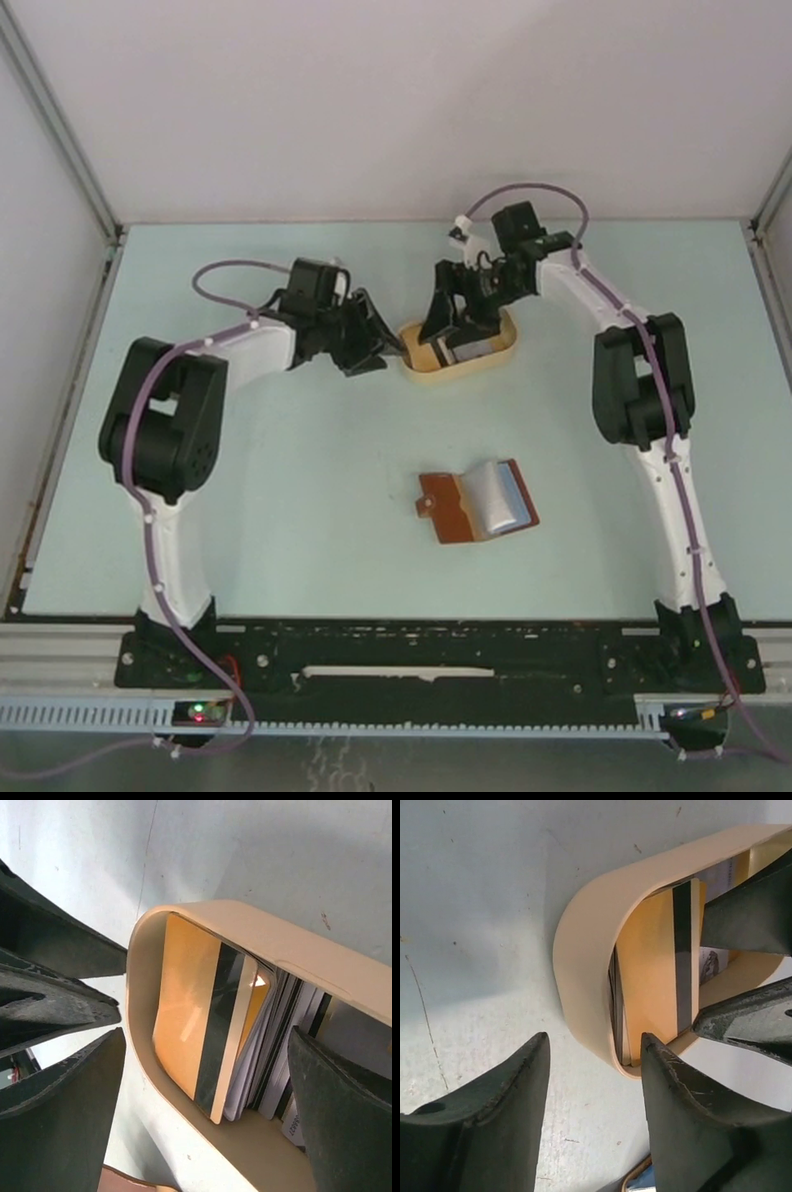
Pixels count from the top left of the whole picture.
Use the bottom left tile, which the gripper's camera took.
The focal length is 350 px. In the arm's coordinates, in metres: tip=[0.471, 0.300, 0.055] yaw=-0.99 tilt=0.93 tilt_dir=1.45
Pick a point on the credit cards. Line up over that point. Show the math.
Credit cards: at (269, 1037)
Spot straight below the gripper: (211, 1033)
Gap right in the picture ≈ 0.020 m
Gap up in the picture ≈ 0.001 m
Picture right, in the arm's axes = (cos(yaw), sin(yaw)) = (cos(-0.99), sin(-0.99)) = (0.549, -0.836)
Picture up, in the arm's axes = (-sin(yaw), cos(yaw)) = (0.836, 0.549)
Move = gap right * picture right + gap up * picture up = 0.020 * (0.549, -0.836) + 0.001 * (0.836, 0.549) = (0.012, -0.016) m
Goal = tip + move = (0.471, 0.300) + (0.012, -0.016) = (0.483, 0.284) m
Length of the move = sqrt(0.012^2 + (-0.016)^2) = 0.02000 m
Lined up already (within 0.02 m)? 0.02000 >= 0.02, so no
